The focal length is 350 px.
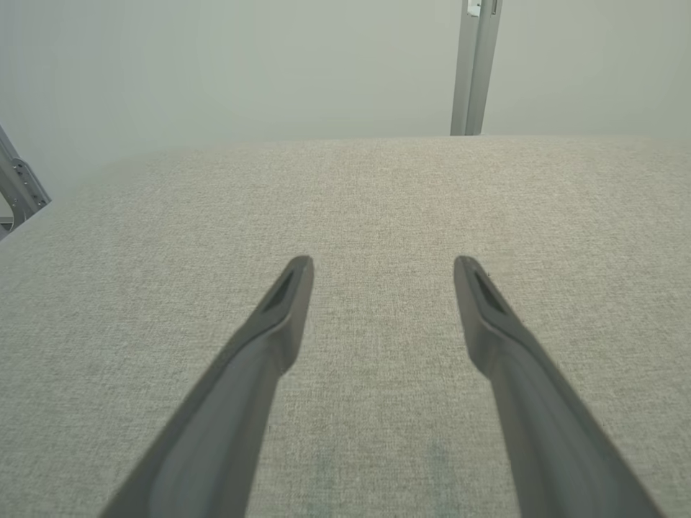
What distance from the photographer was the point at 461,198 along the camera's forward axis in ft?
0.96

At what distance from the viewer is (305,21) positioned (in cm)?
62.2

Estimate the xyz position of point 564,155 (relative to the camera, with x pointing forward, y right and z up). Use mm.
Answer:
(351, 235, 111)

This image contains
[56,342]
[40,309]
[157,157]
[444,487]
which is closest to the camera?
[444,487]

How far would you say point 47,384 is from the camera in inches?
7.88

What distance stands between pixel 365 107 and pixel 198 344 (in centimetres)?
63.6

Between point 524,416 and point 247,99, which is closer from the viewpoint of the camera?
point 524,416

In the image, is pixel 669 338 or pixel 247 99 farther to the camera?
pixel 247 99

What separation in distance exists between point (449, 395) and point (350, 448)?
0.177 ft

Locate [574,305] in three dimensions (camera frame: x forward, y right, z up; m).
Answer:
(0.201, 0.138, -0.028)

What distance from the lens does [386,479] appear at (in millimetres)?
153

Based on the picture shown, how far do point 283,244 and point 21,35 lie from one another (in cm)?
81.2

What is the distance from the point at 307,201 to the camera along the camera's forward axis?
1.026 ft

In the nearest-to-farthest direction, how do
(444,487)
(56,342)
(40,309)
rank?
(444,487)
(56,342)
(40,309)

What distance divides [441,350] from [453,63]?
65.1 cm

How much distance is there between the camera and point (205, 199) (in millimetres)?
334

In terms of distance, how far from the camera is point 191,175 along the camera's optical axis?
1.252 ft

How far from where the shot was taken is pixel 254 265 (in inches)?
9.97

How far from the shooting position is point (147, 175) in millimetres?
398

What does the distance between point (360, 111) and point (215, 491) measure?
2.459 ft

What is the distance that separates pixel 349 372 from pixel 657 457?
0.15 metres

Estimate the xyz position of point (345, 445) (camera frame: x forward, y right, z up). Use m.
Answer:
(0.164, 0.000, -0.086)

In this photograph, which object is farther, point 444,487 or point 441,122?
point 441,122
